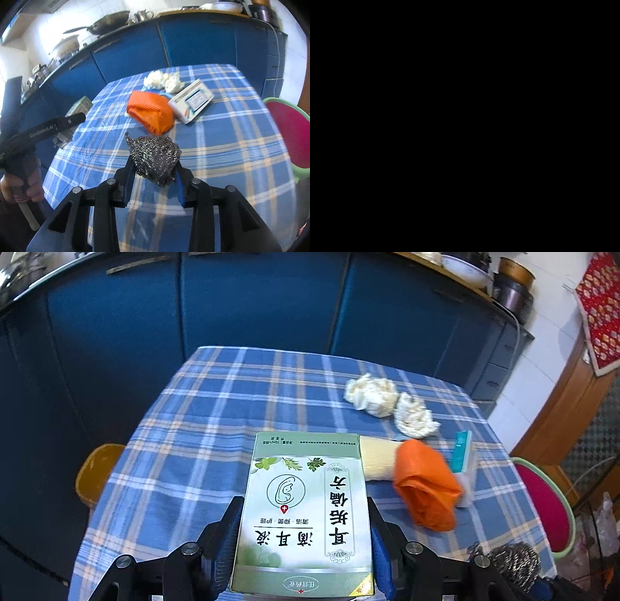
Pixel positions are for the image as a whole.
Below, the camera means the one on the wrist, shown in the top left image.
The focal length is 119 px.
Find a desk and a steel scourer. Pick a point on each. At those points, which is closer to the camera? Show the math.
Desk: pixel (222, 136), depth ≈ 16.6 cm
Steel scourer: pixel (155, 155), depth ≈ 9.7 cm
Depths: 9.7 < 16.6
Answer: steel scourer
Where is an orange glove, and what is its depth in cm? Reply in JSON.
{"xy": [150, 112], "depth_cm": 19.2}
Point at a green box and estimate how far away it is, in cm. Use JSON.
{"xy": [80, 105], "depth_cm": 17.9}
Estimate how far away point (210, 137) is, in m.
0.173
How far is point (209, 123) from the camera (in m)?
0.191
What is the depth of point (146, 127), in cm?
21.1
